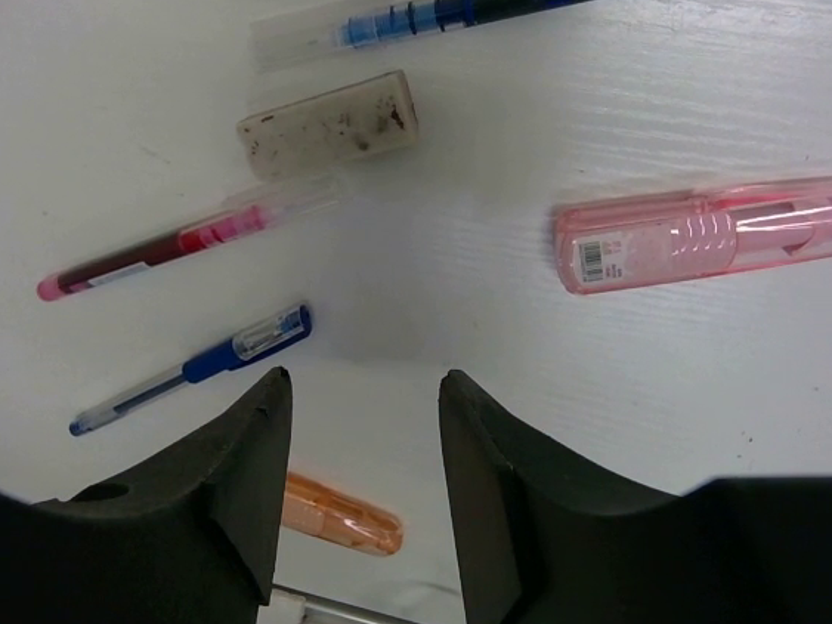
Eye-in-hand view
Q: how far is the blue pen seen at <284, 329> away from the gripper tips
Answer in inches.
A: Approx. 3.2 inches
